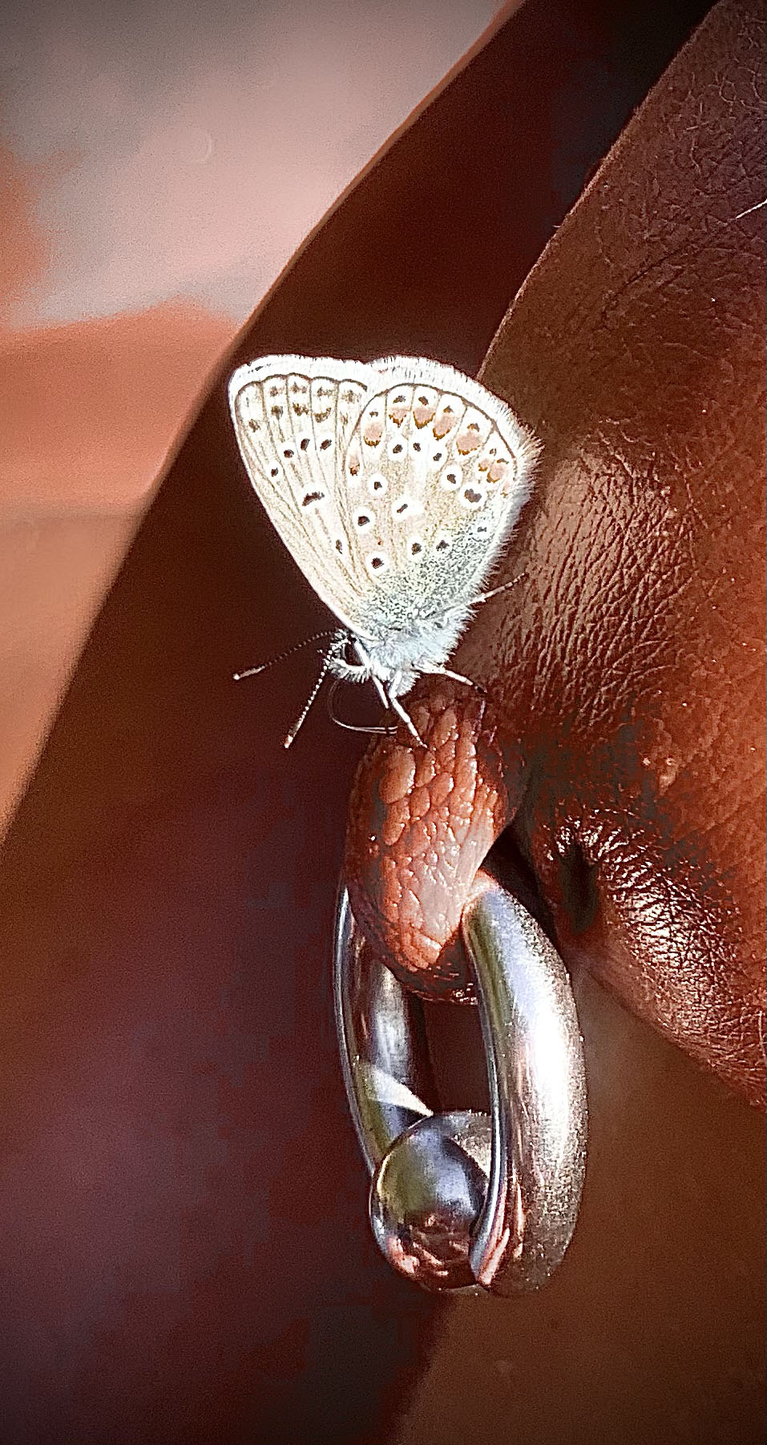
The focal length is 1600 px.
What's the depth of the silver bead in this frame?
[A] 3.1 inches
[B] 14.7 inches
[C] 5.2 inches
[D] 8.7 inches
[A]
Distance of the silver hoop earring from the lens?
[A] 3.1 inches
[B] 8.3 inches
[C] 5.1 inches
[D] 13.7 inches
[A]
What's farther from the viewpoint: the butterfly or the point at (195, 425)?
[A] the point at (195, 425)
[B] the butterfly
[A]
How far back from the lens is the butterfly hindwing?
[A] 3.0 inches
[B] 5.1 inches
[A]
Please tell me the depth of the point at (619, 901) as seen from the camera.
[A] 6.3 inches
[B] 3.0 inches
[B]
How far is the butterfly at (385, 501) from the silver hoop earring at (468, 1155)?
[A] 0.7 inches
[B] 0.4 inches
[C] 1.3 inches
[C]
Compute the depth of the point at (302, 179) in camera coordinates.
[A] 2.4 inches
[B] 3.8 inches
[B]
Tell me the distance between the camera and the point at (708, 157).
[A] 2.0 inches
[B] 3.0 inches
[B]
